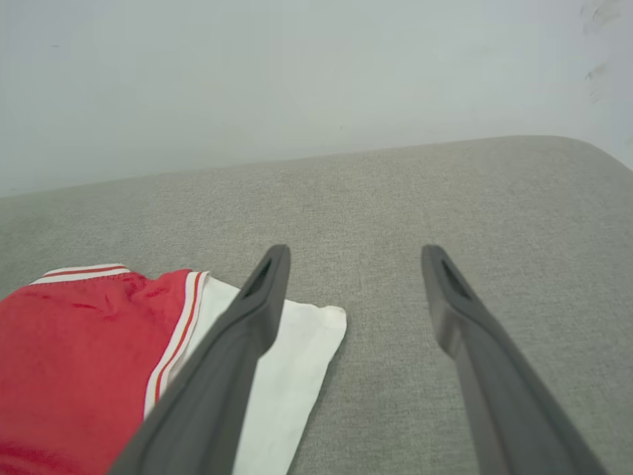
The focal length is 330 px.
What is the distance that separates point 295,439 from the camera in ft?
0.605

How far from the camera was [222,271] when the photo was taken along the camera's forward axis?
288 millimetres

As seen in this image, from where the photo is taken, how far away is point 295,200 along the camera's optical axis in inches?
13.91

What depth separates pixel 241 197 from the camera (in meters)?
0.376

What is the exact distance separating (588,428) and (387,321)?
5.01 inches

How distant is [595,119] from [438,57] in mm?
322

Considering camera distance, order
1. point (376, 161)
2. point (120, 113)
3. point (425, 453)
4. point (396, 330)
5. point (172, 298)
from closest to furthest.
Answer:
point (425, 453), point (396, 330), point (172, 298), point (376, 161), point (120, 113)

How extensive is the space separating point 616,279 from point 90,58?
71.3 cm

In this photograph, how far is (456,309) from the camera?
0.260 feet

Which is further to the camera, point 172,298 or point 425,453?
point 172,298

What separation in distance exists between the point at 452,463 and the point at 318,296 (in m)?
0.134

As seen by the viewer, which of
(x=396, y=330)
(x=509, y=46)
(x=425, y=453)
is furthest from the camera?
(x=509, y=46)

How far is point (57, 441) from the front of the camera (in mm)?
197

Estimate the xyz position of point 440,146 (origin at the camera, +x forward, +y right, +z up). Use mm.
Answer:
(419, 162, 120)

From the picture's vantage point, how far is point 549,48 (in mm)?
466

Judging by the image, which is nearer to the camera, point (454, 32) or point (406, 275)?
point (406, 275)

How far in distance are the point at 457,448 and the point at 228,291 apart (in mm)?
184

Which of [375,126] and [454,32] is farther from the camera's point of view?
[375,126]

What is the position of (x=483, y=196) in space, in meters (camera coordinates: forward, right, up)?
(0.311, 0.165, 0.041)

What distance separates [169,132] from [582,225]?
0.616 metres

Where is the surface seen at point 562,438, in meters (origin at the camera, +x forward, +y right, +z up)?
(0.052, 0.043, -0.035)

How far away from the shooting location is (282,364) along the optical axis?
0.213 m

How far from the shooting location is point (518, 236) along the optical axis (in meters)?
0.266
